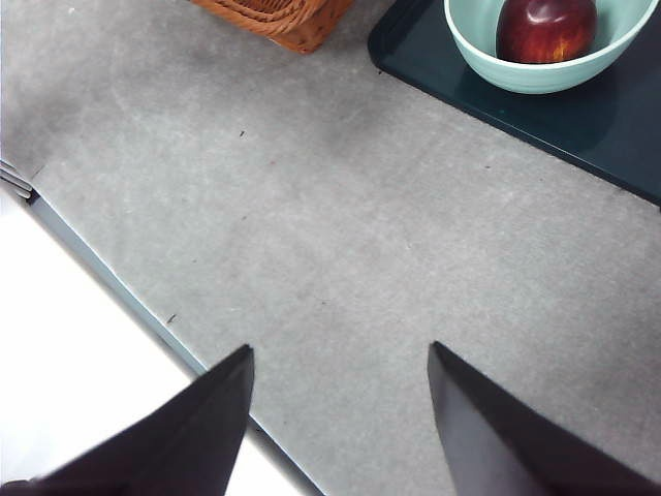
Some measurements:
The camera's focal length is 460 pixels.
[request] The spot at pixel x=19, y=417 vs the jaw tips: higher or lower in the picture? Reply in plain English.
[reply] The spot at pixel x=19, y=417 is lower in the picture.
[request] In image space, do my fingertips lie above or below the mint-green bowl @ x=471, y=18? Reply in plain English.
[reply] In the frame, the fingertips are below the mint-green bowl @ x=471, y=18.
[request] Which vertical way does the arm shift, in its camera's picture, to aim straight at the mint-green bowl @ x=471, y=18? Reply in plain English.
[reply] In the gripper's camera frame, the direction toward the mint-green bowl is up.
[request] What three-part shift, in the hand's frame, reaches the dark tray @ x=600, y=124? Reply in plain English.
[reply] In the end effector's own frame, reaching the dark tray takes a move of 16.7 cm right, 3.7 cm up and 20.3 cm forward.
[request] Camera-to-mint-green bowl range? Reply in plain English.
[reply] The mint-green bowl is at a depth of 31.6 cm.
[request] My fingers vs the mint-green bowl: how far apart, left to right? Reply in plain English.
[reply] To line the gripper up with the mint-green bowl, it needs to move 8.9 cm right.
